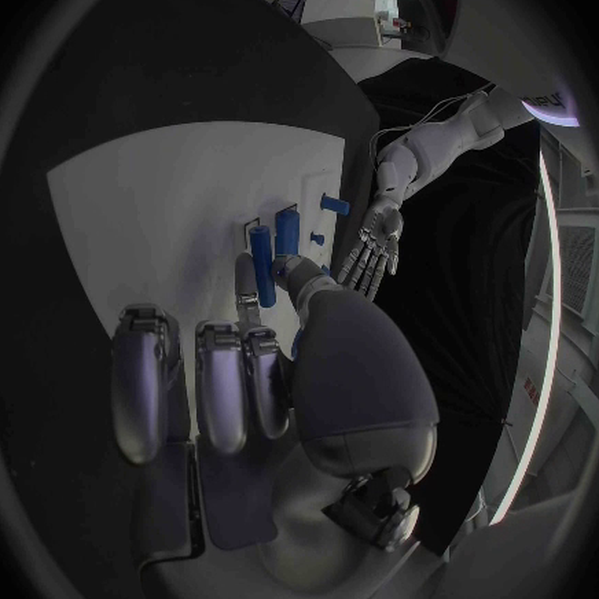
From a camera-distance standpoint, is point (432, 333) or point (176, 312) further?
point (432, 333)

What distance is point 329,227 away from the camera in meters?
0.355

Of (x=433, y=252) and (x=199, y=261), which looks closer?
(x=199, y=261)

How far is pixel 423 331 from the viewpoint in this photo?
0.801 metres

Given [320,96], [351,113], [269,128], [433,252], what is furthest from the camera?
[433,252]

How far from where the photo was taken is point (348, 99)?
10.54 inches

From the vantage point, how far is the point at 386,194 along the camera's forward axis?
37.7cm

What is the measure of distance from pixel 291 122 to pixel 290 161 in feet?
0.117

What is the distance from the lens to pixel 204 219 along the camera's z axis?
120mm

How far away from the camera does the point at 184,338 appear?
0.135 metres

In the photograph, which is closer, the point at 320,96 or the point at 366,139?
the point at 320,96

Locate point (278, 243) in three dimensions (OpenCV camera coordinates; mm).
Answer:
(-21, -45, 182)

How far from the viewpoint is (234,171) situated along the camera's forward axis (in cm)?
12.9

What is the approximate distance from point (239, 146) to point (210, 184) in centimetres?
3.7

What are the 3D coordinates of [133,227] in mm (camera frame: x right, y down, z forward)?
(-95, -34, 77)

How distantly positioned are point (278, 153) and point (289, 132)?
0.027 m

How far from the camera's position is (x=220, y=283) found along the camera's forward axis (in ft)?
0.511

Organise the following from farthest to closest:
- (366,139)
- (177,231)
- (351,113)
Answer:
(366,139)
(351,113)
(177,231)

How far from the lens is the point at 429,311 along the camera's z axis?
31.08 inches

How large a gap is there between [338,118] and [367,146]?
0.899 ft

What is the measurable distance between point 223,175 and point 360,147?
0.437m

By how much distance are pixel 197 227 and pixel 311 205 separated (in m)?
0.178

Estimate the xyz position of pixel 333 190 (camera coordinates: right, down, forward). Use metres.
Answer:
(0.063, -0.161, 0.318)
